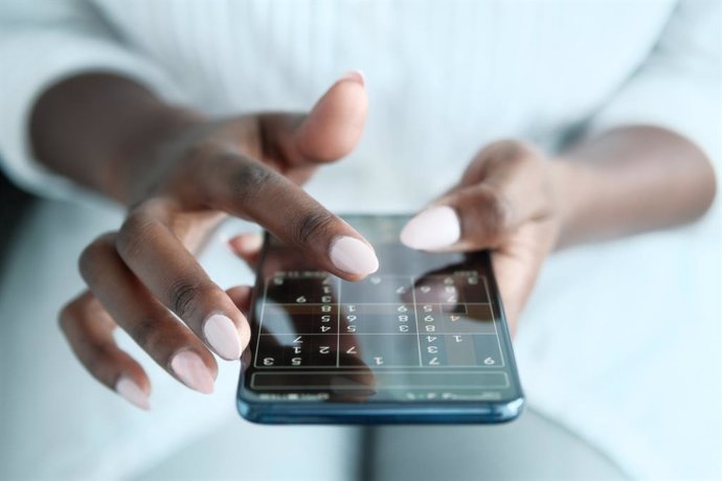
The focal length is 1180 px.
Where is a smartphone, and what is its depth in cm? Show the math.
Position in the image: (379, 339)
Edges: (251, 337), (511, 343)
Span in the image = sqrt((511 - 251)^2 + (343 - 337)^2) = 260 px
Actual span ≈ 7.3 cm
Depth = focal length * actual span / span in the image = 1180 * 7.3 / 260 = 33.1 cm
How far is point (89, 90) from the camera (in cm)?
46.5
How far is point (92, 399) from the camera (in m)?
0.423
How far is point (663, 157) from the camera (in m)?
0.442
